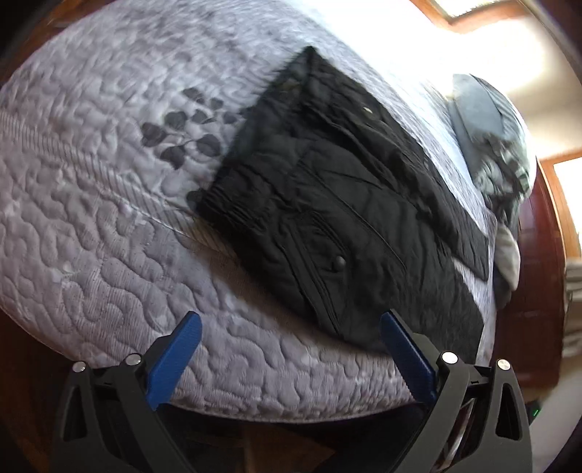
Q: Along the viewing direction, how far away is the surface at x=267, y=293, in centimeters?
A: about 18.1 centimeters
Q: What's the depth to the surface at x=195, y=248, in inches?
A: about 6.1 inches
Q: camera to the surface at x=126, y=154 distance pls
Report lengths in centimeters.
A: about 12.6 centimeters
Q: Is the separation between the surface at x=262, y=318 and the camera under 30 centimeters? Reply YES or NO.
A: YES
